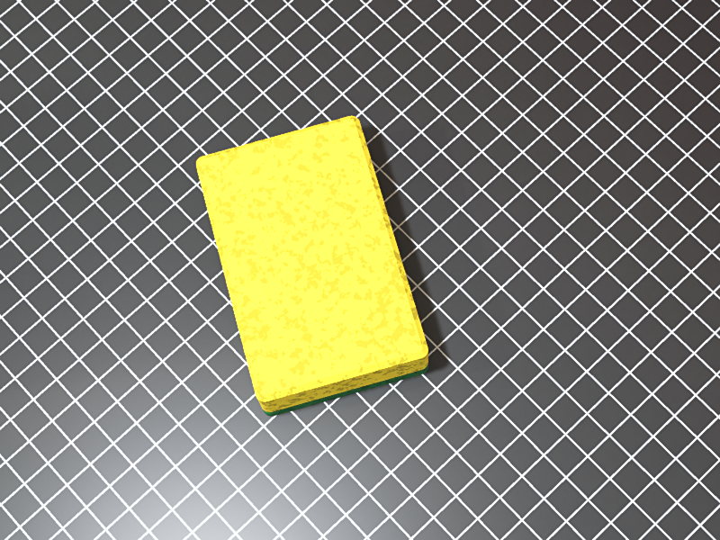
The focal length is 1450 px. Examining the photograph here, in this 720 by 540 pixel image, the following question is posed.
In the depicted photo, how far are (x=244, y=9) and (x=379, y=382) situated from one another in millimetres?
164

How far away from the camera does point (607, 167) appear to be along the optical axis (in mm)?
553

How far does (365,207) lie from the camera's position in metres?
0.523

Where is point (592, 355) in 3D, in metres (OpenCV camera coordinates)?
(0.085, 0.031, 0.530)

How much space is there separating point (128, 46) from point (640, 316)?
0.227m

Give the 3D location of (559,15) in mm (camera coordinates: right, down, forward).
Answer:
(79, -101, 573)

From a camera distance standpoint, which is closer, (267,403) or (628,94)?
(267,403)

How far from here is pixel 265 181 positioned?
52.8 centimetres

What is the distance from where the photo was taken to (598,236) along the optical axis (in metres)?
0.544

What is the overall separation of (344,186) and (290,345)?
0.062m

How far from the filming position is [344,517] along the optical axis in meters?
0.516

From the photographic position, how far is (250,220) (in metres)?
0.524

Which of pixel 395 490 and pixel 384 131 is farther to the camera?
pixel 384 131

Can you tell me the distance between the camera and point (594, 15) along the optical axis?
573 mm

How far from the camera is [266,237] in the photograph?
521 millimetres

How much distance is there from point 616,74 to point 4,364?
25.9 cm

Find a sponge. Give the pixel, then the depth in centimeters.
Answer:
[312,266], 51.7 centimeters

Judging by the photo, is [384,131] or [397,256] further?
[384,131]
